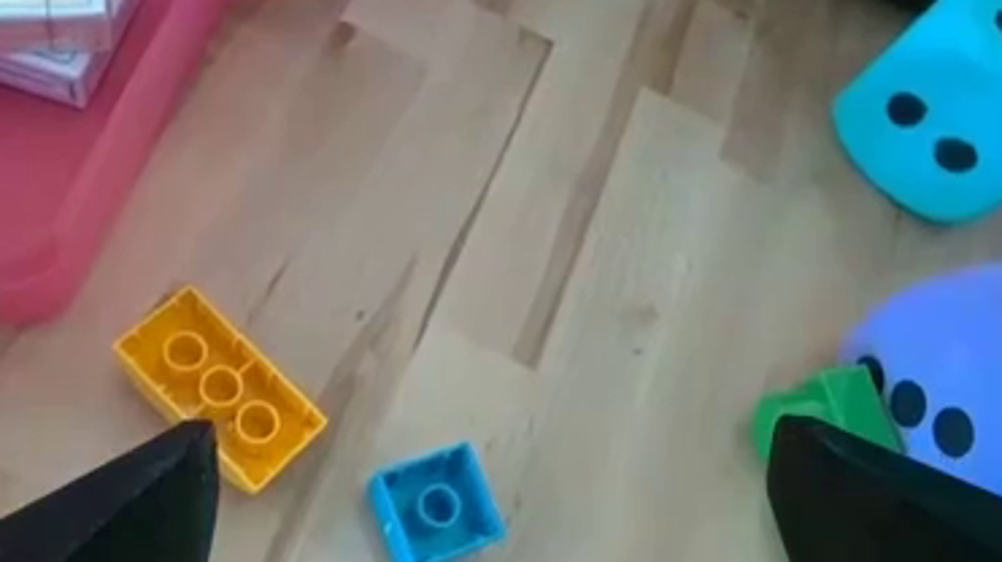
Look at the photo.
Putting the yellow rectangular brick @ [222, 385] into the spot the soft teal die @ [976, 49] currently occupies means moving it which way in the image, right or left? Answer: right
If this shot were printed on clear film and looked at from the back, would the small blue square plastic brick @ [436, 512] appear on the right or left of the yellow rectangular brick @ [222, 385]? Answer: left
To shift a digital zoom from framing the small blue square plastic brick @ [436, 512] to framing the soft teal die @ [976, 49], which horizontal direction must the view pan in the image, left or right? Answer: right
